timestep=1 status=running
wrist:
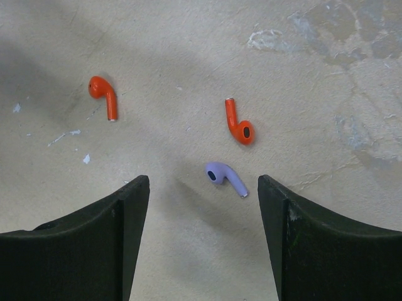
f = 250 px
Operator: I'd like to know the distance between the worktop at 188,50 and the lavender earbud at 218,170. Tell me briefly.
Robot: Around 3.3 inches, point to point.
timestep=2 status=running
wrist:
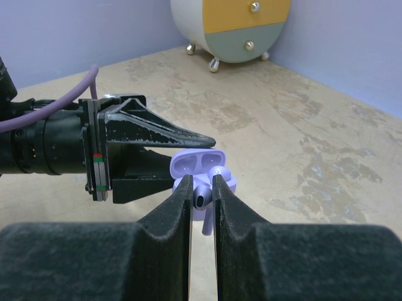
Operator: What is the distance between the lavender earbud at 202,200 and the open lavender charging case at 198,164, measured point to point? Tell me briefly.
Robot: 1.6 inches
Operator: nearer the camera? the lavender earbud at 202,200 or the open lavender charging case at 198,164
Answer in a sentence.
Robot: The lavender earbud is closer to the camera.
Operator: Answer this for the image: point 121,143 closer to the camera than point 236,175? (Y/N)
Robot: Y
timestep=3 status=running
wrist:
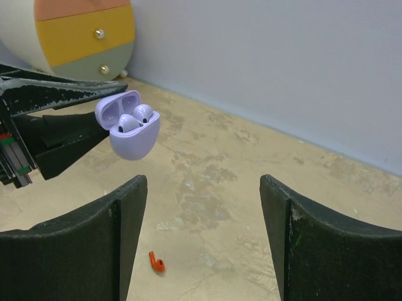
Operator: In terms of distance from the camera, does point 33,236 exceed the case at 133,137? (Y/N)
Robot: N
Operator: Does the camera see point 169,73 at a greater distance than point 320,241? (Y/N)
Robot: Y
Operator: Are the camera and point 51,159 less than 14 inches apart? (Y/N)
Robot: Y
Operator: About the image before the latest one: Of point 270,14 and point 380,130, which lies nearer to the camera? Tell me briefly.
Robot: Point 380,130.
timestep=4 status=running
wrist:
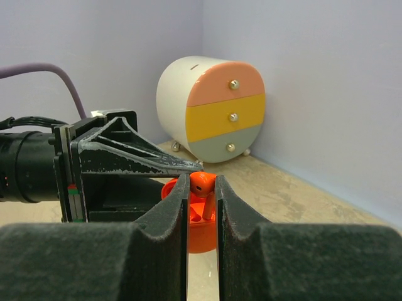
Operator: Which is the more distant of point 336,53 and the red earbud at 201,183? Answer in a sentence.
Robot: Point 336,53 is the farther one.
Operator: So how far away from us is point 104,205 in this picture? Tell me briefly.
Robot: Roughly 6.7 inches from the viewpoint.
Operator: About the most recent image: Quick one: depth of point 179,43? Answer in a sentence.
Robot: I'd estimate 27.6 inches.
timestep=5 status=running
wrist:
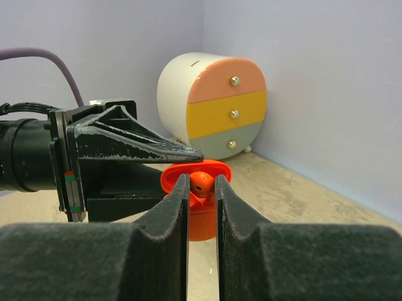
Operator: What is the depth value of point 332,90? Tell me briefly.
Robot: Around 19.7 inches.
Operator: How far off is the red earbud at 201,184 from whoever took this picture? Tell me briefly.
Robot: Somewhere near 5.5 inches.
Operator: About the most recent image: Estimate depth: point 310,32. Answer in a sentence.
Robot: The depth is 19.6 inches.
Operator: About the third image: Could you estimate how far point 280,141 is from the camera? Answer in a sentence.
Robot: That's 21.7 inches.
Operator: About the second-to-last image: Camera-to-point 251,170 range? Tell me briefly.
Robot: About 24.4 inches from the camera.
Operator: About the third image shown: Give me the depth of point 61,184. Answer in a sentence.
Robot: I'd say 15.6 inches.
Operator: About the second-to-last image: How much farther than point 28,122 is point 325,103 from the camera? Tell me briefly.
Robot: 13.1 inches behind.
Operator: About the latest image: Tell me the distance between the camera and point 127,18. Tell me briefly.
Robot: About 23.3 inches from the camera.
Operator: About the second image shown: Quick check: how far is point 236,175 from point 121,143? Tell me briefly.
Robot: About 8.1 inches apart.
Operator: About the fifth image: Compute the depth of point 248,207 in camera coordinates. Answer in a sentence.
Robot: It's roughly 3.7 inches from the lens.
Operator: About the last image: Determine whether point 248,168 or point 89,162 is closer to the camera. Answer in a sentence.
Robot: Point 89,162 is nearer the lens.
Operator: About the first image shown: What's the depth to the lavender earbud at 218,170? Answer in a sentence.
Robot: Its depth is about 6.4 inches.
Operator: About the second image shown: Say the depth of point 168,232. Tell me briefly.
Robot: 2.6 inches or so.
